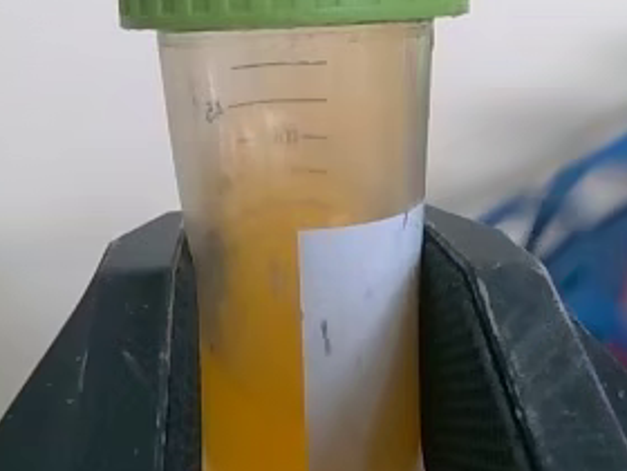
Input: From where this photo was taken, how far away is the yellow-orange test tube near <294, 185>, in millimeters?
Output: It's about 79 millimeters away.
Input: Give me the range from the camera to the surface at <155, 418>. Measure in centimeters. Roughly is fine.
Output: Roughly 6 centimeters from the viewpoint.
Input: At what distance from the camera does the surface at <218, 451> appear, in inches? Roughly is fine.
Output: That's 4 inches.
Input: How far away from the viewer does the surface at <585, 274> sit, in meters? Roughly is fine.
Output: I'd estimate 0.24 meters.
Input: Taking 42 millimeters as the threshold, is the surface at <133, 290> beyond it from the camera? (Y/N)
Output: Y
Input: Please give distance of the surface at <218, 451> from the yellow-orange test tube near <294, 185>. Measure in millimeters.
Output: About 30 millimeters, straight-line.
